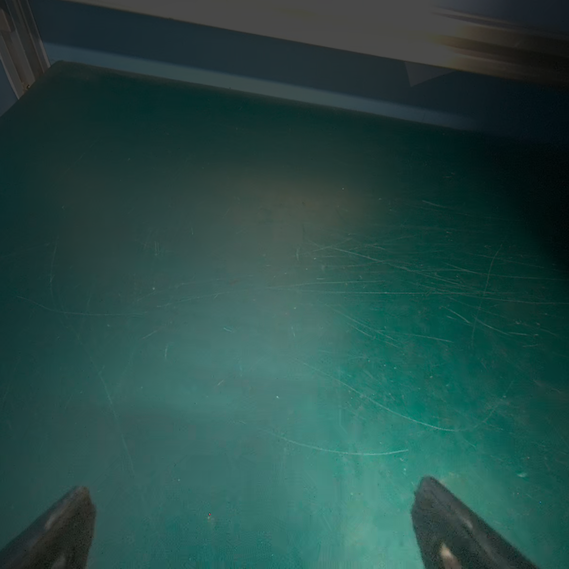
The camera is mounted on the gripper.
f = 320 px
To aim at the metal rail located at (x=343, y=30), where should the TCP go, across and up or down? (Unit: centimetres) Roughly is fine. Right by 8 cm; up by 16 cm
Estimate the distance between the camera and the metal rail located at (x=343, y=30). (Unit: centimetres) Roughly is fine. 27 cm
